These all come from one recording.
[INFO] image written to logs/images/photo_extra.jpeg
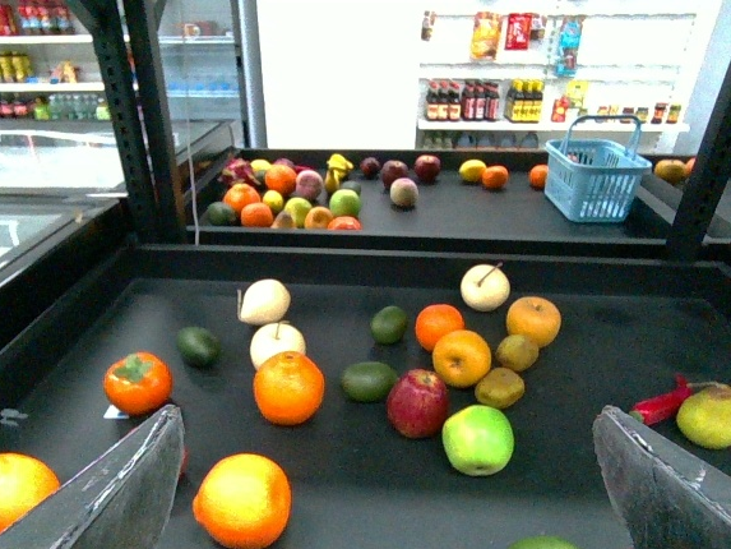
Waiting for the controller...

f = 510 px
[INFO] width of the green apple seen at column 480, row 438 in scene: 8.5 centimeters
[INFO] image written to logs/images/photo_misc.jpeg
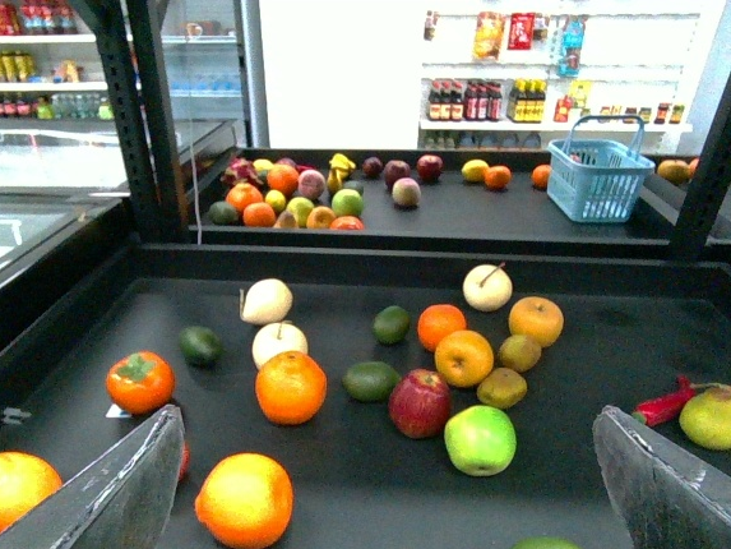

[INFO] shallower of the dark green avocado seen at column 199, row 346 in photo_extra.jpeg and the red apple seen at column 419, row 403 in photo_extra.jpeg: The red apple
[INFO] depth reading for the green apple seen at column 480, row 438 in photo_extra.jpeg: 58.8 centimeters
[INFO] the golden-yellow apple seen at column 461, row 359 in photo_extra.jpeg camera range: 74.0 centimeters
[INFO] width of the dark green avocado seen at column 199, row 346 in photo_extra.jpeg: 6.6 centimeters
